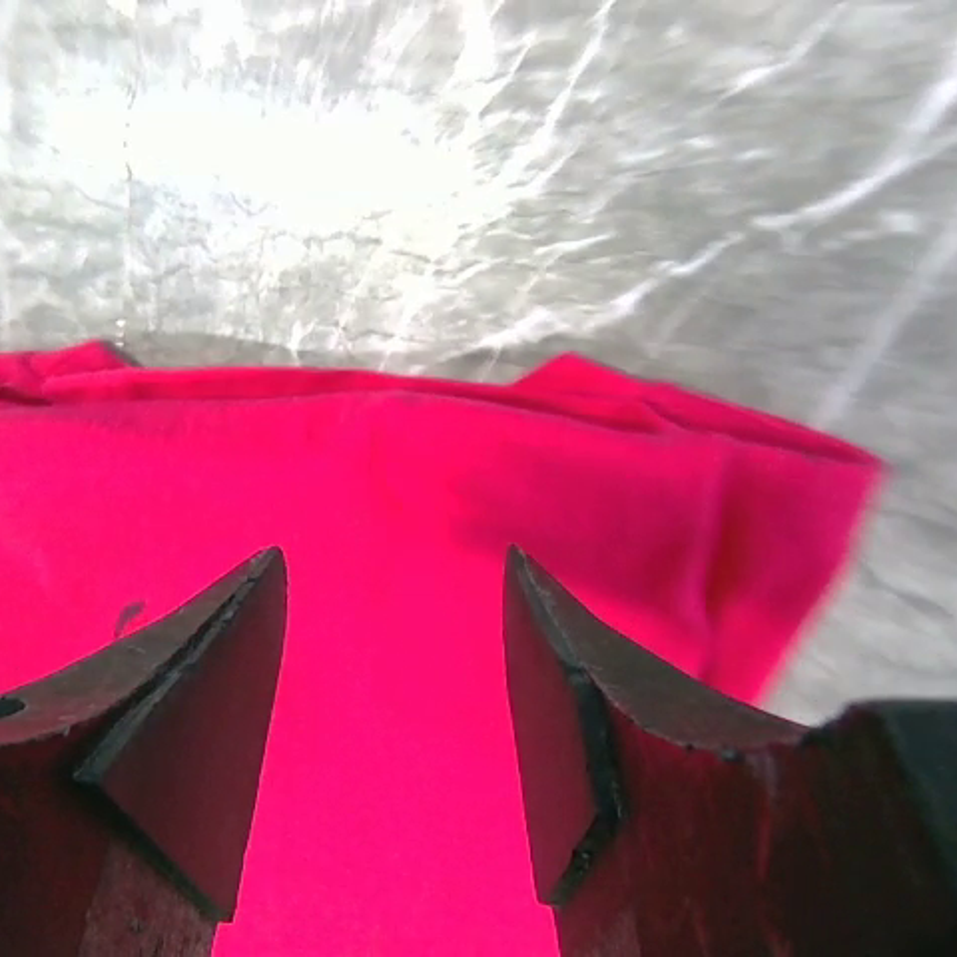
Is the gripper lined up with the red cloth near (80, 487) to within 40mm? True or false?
False

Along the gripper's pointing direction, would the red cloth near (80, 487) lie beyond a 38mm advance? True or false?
True

